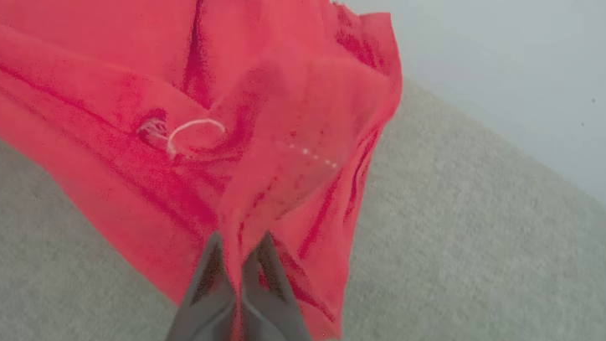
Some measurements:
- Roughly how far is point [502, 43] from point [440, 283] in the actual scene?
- approximately 26 cm
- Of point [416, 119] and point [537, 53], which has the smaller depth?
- point [416, 119]
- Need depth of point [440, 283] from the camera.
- approximately 21 cm
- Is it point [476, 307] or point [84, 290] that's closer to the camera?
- point [84, 290]
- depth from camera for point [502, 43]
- approximately 39 cm
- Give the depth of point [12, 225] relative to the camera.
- approximately 16 cm
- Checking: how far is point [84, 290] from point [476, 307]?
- approximately 18 cm
